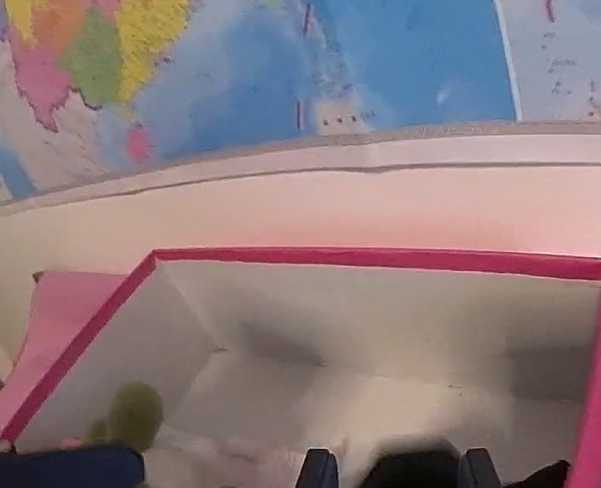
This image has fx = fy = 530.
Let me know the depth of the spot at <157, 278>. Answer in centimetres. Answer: Roughly 34.6 cm.
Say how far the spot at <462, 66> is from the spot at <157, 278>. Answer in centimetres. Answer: Roughly 23.5 cm.
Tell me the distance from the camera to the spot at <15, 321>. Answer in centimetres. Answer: Roughly 99.9 cm.
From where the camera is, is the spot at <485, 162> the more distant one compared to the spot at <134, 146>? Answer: No.
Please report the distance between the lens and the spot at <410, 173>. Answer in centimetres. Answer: Roughly 25.4 cm.
